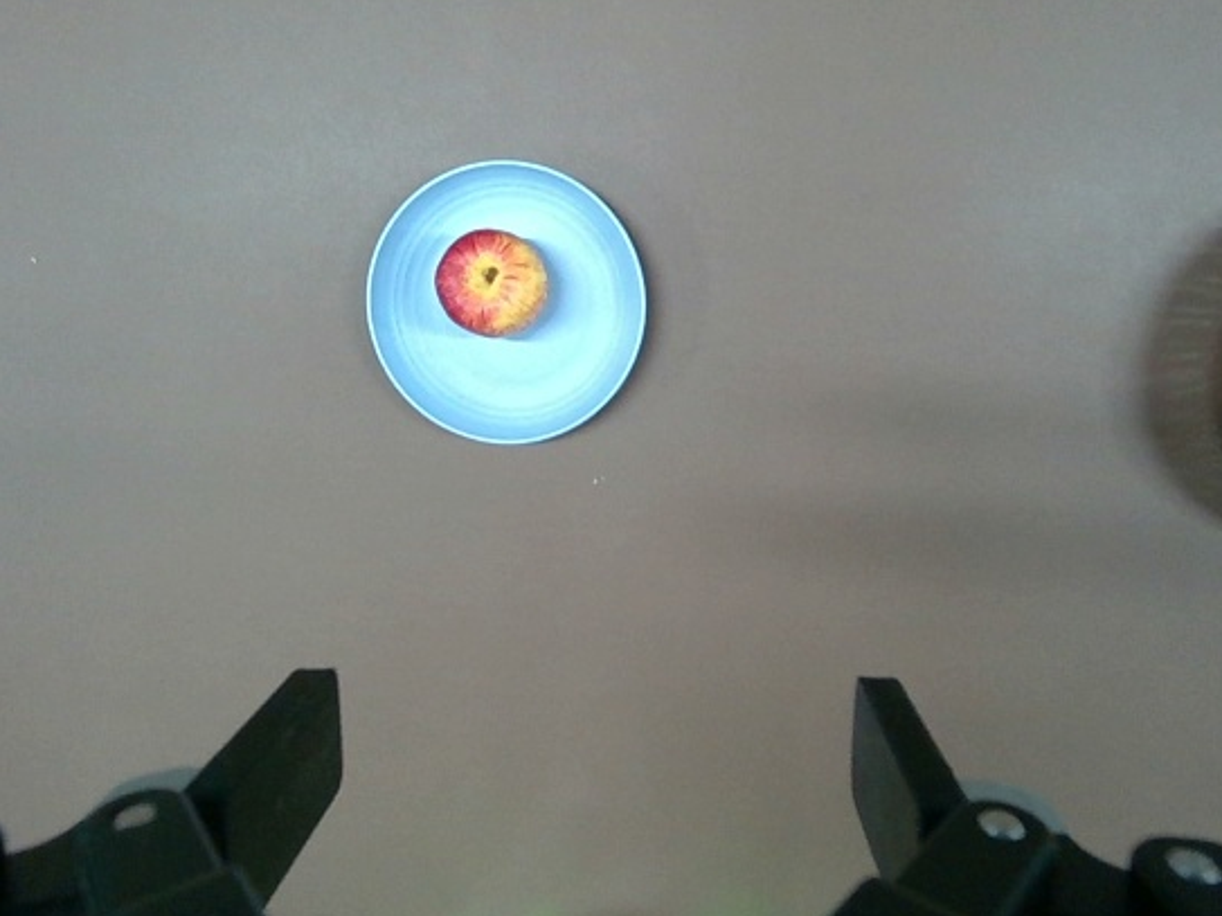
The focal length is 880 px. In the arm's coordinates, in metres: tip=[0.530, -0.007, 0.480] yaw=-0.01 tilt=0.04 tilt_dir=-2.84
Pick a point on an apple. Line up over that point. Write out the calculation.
Apple: pixel (493, 271)
Going straight down, the gripper lands at: (666, 417)
Gap right in the image ≈ -0.110 m
Gap up in the image ≈ 0.105 m
Image right, in the arm's axes = (cos(yaw), sin(yaw)) = (cos(-0.01), sin(-0.01)) = (1.000, -0.010)
Image up, in the arm's axes = (-sin(yaw), cos(yaw)) = (0.010, 1.000)
Move = gap right × image right + gap up × image up = -0.110 × (1.000, -0.010) + 0.105 × (0.010, 1.000) = (-0.109, 0.106) m
Target = tip + move = (0.530, -0.007) + (-0.109, 0.106) = (0.421, 0.099) m
Length of the move = √((-0.109)² + 0.106²) = 0.152 m
Lined up before moving (within 0.02 m)? 0.152 ≥ 0.02, so no
